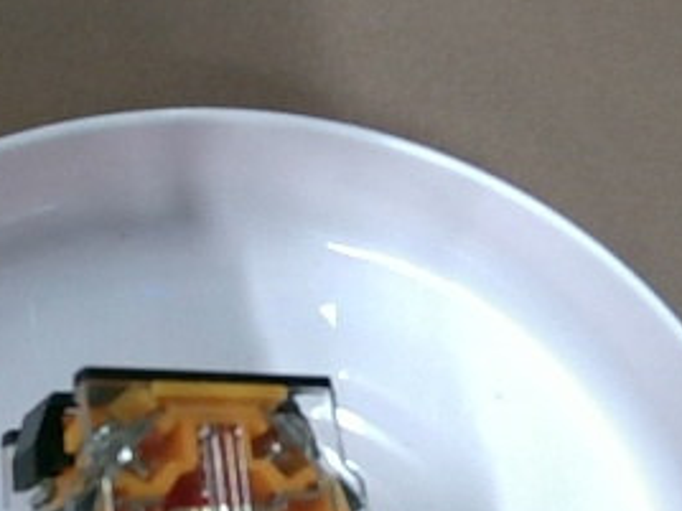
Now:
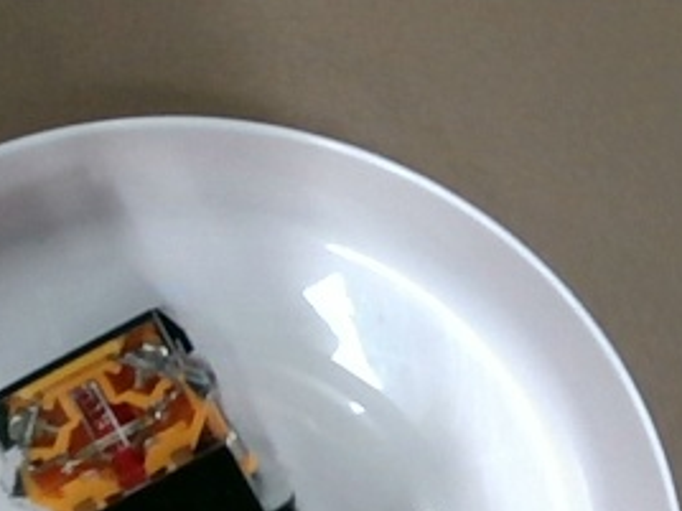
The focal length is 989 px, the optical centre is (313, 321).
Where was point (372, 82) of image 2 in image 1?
[515, 114]
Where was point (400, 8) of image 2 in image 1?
[560, 35]
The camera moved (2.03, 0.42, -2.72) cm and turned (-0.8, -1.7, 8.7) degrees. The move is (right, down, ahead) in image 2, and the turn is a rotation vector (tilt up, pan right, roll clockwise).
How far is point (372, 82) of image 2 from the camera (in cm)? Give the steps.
In image 1: (515, 114)
Lens distortion: small
With the camera's turn undone = (515, 114) rotated by (0.8, 1.7, -8.7) degrees = (511, 68)
Disparity in x = 511 - 372 = 139 px
Pixels from centre = 511 - 313 = 198 px
Depth = (focal length * move right - pixels from centre * move ahead) / disparity = (989 * 2.03 - 198 * (-2.72)) / 139 = (2007.67 - (-538.56)) / 139 = 2546.23 / 139 = 18.3 cm
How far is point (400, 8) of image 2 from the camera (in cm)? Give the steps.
In image 1: (560, 35)
Lens distortion: small
With the camera's turn undone = (560, 35) rotated by (0.8, 1.7, -8.7) degrees = (545, -19)
Disparity in x = 545 - 400 = 145 px
Pixels from centre = 545 - 313 = 232 px
Depth = (focal length * move right - pixels from centre * move ahead) / disparity = (989 * 2.03 - 232 * (-2.72)) / 145 = (2007.67 - (-631.04)) / 145 = 2638.71 / 145 = 18.2 cm
